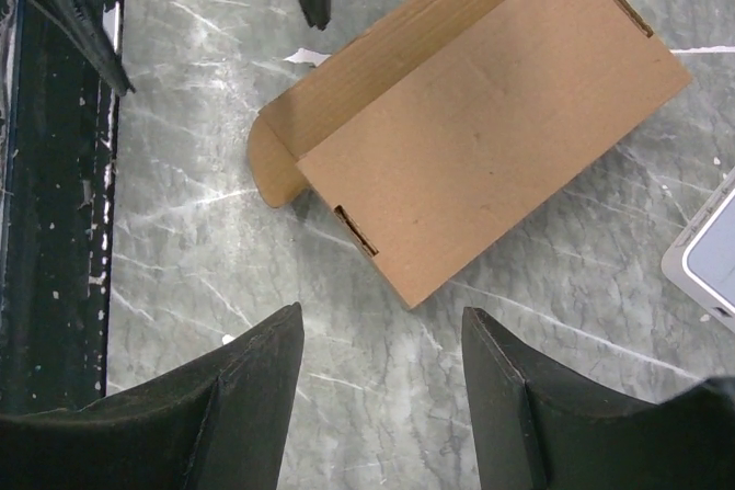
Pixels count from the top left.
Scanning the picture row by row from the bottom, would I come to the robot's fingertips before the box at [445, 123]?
yes
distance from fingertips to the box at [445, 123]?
0.122 meters
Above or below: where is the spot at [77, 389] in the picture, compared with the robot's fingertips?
below
